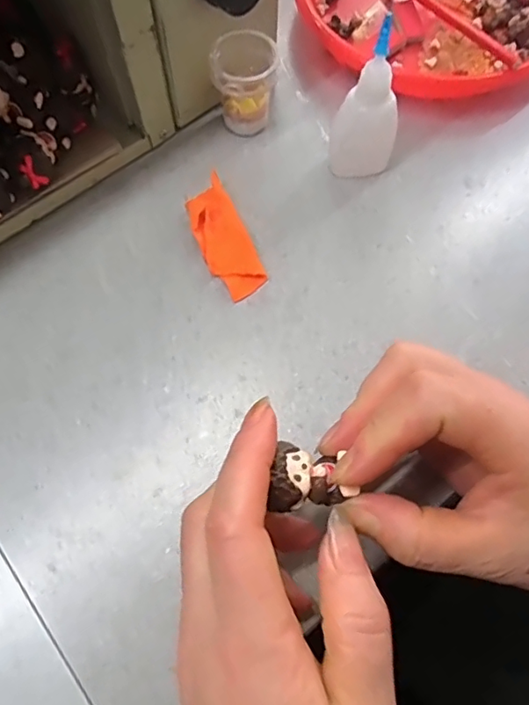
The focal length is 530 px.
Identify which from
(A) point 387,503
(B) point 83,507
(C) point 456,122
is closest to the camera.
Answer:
(A) point 387,503

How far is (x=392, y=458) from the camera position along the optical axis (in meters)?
0.180

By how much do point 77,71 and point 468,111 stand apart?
0.779 ft

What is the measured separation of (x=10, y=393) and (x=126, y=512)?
0.274ft

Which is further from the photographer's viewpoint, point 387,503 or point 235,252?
point 235,252

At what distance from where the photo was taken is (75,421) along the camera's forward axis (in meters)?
0.258

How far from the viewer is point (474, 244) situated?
300 mm

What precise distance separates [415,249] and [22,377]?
0.722ft

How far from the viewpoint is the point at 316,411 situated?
0.856 ft

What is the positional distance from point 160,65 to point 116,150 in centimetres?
5.2

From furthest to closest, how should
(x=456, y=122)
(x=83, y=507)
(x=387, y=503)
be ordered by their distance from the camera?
(x=456, y=122), (x=83, y=507), (x=387, y=503)

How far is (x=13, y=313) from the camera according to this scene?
10.97 inches

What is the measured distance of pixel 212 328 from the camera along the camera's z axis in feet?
0.913

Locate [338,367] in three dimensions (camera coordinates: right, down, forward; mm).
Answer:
(38, 7, 270)

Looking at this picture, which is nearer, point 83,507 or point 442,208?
point 83,507

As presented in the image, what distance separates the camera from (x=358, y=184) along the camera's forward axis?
1.031ft

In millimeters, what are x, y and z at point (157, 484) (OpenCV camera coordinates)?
(-50, 62, 247)

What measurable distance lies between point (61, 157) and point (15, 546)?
0.661ft

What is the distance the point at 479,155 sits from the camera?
325mm

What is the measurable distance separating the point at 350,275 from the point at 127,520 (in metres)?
0.169

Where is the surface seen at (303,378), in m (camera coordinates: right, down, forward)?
(0.020, 0.013, 0.268)

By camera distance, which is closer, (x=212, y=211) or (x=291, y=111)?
(x=212, y=211)

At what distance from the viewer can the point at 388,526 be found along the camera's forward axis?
0.186m
